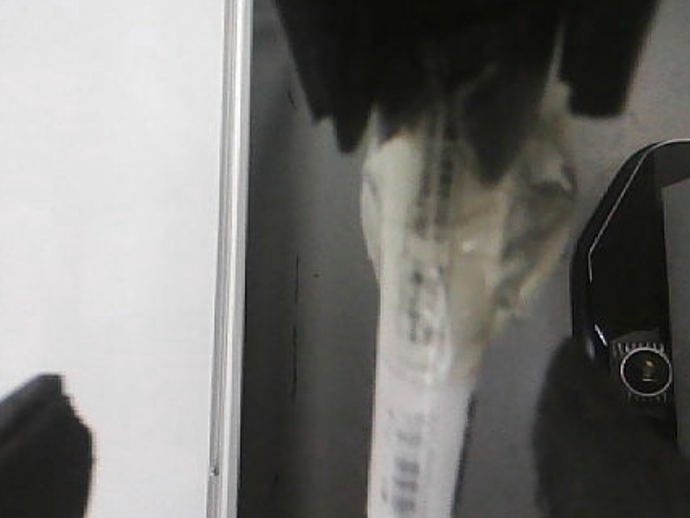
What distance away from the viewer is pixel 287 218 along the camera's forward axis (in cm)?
112.7

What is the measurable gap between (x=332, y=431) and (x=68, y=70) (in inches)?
28.31

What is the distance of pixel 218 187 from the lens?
412mm

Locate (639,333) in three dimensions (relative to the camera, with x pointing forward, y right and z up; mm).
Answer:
(869, 316, -80)

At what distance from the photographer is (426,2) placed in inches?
2.88

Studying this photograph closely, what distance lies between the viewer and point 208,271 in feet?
1.346

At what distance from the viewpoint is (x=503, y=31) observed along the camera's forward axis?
7.5cm

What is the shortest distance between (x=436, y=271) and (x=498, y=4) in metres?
0.038

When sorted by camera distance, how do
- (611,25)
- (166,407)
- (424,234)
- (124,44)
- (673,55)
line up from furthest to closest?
(673,55) → (124,44) → (166,407) → (424,234) → (611,25)

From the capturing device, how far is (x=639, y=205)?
0.889 meters

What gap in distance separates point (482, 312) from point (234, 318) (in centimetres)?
30.0

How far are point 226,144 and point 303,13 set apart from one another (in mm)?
330

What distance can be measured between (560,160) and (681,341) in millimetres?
778

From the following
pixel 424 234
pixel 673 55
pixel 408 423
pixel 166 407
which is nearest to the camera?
pixel 424 234

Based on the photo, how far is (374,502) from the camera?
139mm

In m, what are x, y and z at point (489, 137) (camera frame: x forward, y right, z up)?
(0.085, 0.015, 0.013)

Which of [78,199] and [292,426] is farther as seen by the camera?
[292,426]

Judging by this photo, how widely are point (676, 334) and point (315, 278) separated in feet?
1.555

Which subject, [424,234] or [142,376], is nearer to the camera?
[424,234]

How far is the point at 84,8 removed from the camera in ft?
1.440

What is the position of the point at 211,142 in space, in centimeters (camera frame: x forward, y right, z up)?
(41.7, -7.1, 6.2)

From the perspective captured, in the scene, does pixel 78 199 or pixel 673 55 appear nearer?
pixel 78 199

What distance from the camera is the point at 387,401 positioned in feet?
0.400
